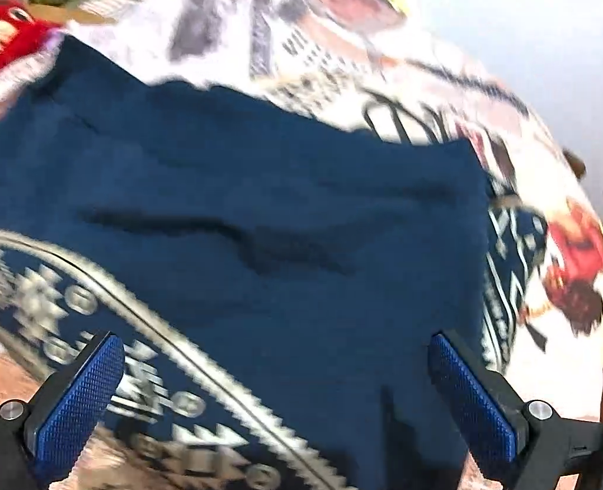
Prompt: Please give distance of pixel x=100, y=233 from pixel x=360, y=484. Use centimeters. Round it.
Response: Somewhere around 18cm.

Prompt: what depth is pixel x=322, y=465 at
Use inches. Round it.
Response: About 5in from the camera.

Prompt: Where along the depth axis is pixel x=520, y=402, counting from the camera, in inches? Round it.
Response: The depth is 3in.

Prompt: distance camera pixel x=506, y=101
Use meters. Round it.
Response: 0.43m from the camera.

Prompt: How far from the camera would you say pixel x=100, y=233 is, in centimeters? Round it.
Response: Pixel x=100, y=233 sits about 18cm away.

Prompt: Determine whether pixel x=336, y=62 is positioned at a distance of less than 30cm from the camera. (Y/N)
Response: N

